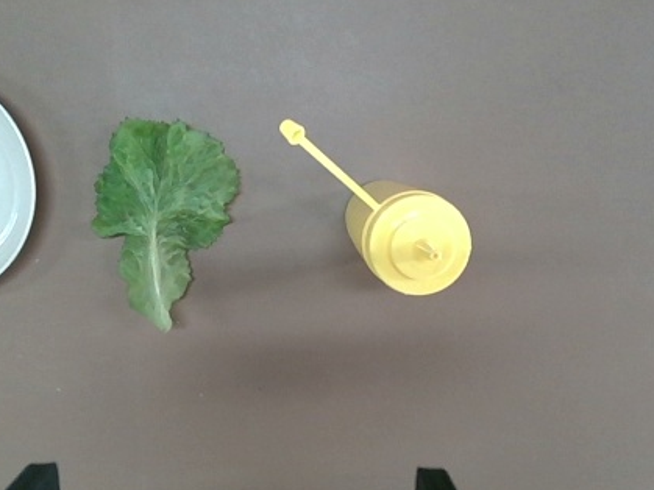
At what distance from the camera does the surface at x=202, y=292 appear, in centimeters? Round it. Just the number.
53
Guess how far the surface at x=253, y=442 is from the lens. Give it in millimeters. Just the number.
552
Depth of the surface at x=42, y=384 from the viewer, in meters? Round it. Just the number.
0.53
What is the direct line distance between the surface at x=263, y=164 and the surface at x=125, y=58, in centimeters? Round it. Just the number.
14
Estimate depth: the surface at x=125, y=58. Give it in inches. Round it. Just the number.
20
